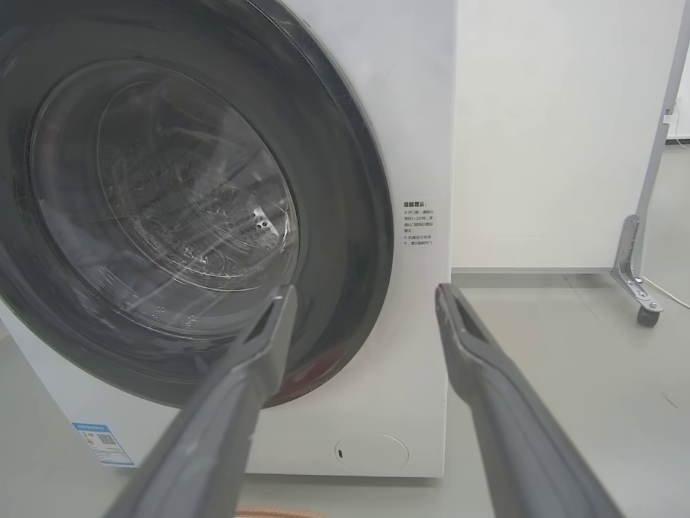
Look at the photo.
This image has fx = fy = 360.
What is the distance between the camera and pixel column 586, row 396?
Estimated at 657mm.
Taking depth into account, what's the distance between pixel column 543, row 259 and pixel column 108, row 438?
My estimate is 1040mm.
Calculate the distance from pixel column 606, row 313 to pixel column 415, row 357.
Somewhere around 752mm.
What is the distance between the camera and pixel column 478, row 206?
About 907mm from the camera.
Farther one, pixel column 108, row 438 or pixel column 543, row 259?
Pixel column 543, row 259 is farther.
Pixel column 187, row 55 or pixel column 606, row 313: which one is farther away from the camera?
The more distant is pixel column 606, row 313.
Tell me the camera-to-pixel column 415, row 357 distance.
It's 427mm away.
